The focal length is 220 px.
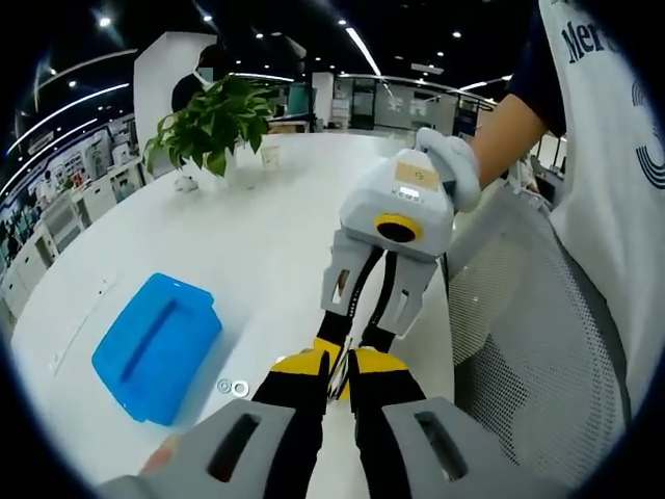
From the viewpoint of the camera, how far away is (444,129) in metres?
4.794

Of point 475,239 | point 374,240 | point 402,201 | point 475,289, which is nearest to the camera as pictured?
point 402,201

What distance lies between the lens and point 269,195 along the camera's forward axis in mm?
533

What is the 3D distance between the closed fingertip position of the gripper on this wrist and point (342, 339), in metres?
0.037

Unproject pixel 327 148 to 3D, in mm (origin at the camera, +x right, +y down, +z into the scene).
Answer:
(-45, -523, 1031)

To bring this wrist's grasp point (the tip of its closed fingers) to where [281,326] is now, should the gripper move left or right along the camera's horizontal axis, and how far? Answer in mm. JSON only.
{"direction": "left", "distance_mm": 68}

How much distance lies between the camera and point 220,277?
0.985ft

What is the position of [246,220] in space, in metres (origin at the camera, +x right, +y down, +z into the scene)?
(-0.188, -0.064, 0.432)

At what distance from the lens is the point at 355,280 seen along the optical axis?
16.2cm

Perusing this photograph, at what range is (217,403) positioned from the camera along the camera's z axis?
156 mm

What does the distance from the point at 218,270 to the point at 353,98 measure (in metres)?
6.697

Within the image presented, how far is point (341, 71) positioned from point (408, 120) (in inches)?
95.28

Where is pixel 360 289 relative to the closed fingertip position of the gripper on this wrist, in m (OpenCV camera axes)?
(0.014, -0.029, 0.051)

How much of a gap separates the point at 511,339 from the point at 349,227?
0.751ft

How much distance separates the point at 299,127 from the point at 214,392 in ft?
10.586

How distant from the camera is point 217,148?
45.6cm

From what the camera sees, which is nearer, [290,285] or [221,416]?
[221,416]

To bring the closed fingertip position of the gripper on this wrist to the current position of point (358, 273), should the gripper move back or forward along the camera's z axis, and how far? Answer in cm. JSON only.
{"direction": "forward", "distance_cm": 4.7}

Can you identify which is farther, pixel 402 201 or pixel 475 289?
pixel 475 289

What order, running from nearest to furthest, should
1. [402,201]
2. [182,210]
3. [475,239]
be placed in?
[402,201] → [475,239] → [182,210]

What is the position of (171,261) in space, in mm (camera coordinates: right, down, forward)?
(-303, 19, 322)

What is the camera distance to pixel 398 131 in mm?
5409

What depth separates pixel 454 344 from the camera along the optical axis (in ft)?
0.835

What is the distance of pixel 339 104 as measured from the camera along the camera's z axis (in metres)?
5.450

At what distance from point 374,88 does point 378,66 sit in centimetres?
75.7

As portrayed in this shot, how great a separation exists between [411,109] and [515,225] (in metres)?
6.365

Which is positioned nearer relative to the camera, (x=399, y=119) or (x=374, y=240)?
(x=374, y=240)
